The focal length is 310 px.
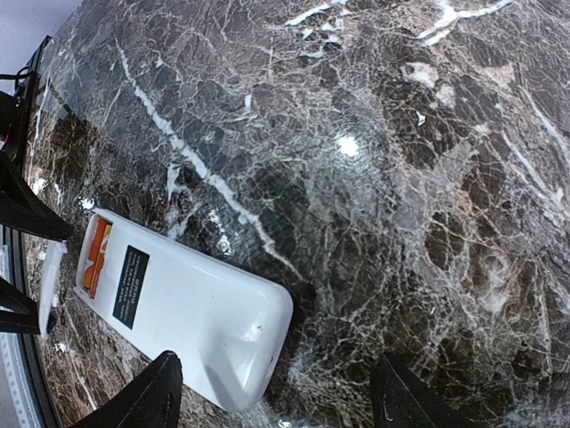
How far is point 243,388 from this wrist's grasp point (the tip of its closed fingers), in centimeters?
1.6

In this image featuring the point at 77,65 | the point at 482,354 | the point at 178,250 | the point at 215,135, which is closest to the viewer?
the point at 482,354

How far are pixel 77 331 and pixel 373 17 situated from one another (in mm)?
260

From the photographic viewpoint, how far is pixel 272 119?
135 mm

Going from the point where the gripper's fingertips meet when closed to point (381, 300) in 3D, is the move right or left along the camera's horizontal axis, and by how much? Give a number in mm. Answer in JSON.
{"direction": "right", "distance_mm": 37}

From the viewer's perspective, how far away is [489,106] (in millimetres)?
96

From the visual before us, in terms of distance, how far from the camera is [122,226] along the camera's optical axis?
0.459ft

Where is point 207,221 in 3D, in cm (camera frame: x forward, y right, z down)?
(13.9, -3.2, 0.3)

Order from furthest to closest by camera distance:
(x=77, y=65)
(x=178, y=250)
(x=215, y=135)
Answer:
1. (x=77, y=65)
2. (x=215, y=135)
3. (x=178, y=250)

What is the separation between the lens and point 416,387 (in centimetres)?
6.7

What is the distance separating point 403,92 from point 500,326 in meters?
0.10

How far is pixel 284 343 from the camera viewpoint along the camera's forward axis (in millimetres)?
112

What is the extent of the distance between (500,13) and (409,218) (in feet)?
0.38

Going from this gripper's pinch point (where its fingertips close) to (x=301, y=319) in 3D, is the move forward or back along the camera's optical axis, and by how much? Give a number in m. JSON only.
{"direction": "forward", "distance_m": 0.019}

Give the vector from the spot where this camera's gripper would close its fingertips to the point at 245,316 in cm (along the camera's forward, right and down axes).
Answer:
(0.8, -1.1, -1.7)

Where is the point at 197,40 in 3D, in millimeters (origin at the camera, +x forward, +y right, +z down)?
(174, -52, -114)

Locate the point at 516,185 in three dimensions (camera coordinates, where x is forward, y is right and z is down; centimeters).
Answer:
(8.8, 8.8, -1.1)

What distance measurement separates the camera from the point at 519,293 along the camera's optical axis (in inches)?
3.18

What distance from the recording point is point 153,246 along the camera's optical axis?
4.99 inches

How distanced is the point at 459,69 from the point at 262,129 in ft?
0.30

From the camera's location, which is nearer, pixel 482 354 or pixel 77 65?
pixel 482 354

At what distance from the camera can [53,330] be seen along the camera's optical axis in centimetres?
18.4

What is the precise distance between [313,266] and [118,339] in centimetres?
12.4

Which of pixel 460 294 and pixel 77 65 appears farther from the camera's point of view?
pixel 77 65

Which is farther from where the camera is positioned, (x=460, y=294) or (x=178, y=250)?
(x=178, y=250)

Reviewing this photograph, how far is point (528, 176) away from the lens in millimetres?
86

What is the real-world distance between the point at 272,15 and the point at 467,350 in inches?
7.43
